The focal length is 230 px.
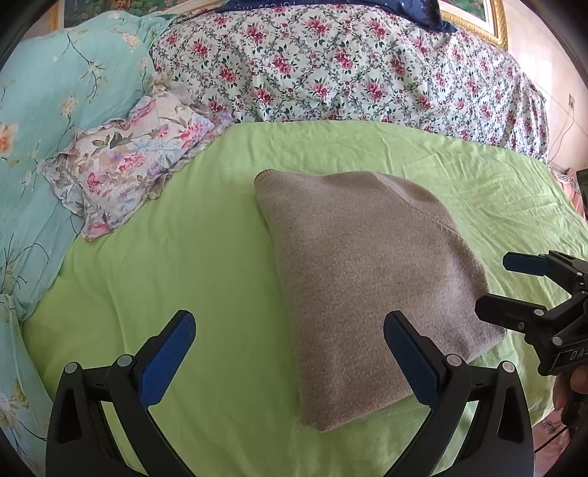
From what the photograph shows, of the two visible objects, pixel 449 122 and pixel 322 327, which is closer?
pixel 322 327

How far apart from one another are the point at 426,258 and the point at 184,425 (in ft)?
0.97

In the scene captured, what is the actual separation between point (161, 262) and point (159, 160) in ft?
0.82

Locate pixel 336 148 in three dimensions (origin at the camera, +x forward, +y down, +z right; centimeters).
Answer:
(45.1, -21.4, 9.9)

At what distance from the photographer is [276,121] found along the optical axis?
554 millimetres

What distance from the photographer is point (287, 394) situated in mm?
176

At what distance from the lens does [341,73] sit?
1.411 feet

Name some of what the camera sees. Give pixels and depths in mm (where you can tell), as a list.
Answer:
- grey-brown knit sweater (372, 279): 197 mm
- floral quilt (350, 66): 414 mm
- small ruffled floral pillow (136, 162): 360 mm
- green sheet (192, 257): 296 mm
- turquoise floral pillow (56, 110)

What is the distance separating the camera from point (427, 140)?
1.582ft

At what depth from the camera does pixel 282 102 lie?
0.51 metres

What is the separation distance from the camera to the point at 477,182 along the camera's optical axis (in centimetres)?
38.6

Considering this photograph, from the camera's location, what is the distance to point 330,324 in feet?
0.57

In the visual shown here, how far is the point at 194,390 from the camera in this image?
0.18 metres

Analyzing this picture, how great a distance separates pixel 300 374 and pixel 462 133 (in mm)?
791

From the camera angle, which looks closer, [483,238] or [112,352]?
[112,352]

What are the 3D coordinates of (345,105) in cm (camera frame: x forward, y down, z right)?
(50.6, -37.5, 14.6)

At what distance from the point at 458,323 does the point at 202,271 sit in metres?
0.31

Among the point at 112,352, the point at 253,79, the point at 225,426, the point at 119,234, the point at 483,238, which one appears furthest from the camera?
the point at 253,79
